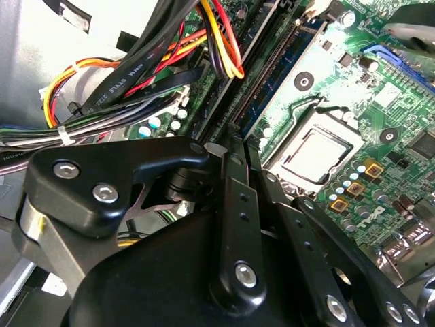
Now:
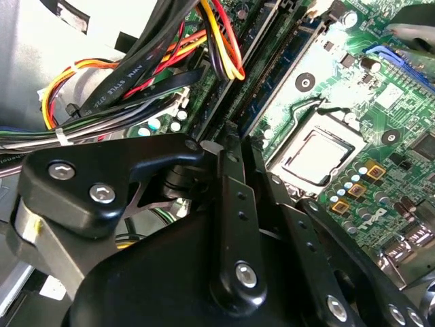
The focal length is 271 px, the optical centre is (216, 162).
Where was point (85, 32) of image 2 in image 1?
[87, 31]
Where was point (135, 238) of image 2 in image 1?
[135, 236]
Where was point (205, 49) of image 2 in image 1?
[205, 48]
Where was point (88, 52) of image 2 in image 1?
[89, 51]
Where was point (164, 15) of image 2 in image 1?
[165, 14]
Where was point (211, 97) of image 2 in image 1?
[211, 96]
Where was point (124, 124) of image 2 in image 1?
[124, 122]
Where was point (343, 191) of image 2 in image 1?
[342, 189]
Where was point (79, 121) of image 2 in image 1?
[81, 119]
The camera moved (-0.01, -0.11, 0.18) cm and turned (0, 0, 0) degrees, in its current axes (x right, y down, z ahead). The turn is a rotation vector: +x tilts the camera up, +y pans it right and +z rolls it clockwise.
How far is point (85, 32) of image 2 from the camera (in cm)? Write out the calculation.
In image 1: (87, 31)
Lens distortion: small
Without the rotation = (87, 31) rotated by (0, 0, 0) degrees = (87, 31)
Shift in x = 87 − 85 = 2 px, too small to triangulate
Depth ≈ 10.6 cm
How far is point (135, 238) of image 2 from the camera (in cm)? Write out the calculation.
In image 1: (135, 236)
Lens distortion: small
Without the rotation = (135, 236) rotated by (0, 0, 0) degrees = (135, 236)
Shift in y = 236 − 238 = -2 px, too small to triangulate
Depth ≈ 24.3 cm
